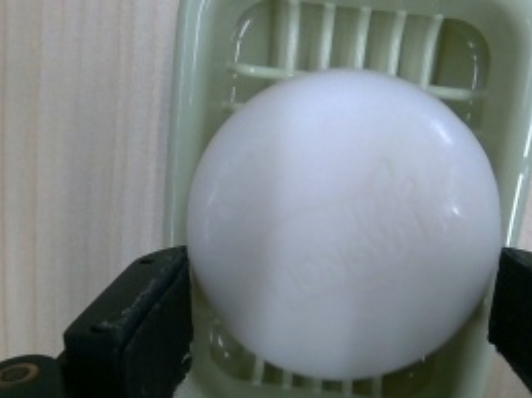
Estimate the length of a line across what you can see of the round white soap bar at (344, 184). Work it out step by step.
Physical span ≈ 6.3 cm
Edges: (344, 71), (344, 378)
Apparent span = 378 - 71 = 307 px
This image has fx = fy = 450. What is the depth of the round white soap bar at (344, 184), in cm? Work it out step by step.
Depth = focal length × physical span / apparent span = 450 × 6.3 / 307 = 9.2 cm
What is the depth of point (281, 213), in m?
0.09
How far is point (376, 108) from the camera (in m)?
0.09
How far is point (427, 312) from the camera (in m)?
0.09
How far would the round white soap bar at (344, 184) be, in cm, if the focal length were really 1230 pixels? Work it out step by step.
Depth = focal length × physical span / apparent span = 1230 × 6.3 / 307 = 25.2 cm
